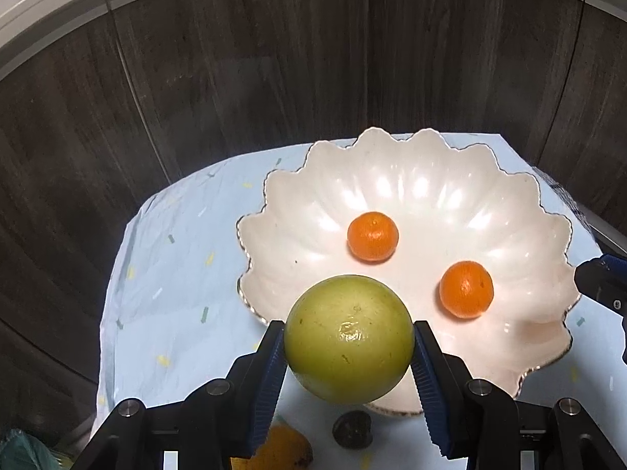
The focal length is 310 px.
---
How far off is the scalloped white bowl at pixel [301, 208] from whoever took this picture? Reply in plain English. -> The scalloped white bowl at pixel [301, 208] is at a depth of 295 millimetres.
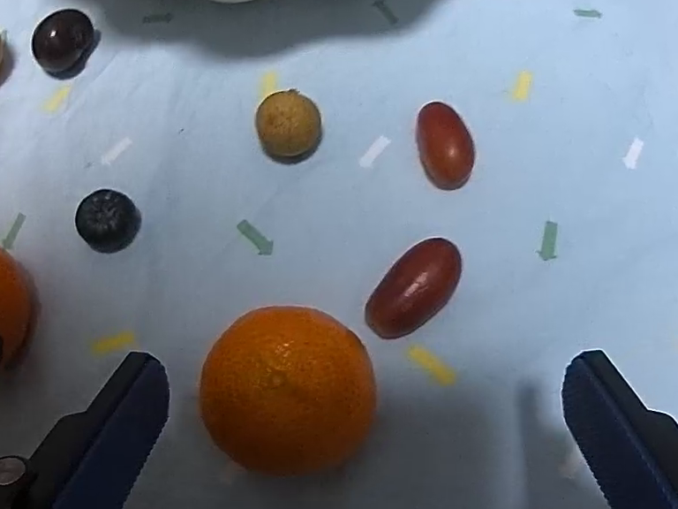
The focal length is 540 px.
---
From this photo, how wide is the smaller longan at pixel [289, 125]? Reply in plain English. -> For the smaller longan at pixel [289, 125], the width is 22 millimetres.
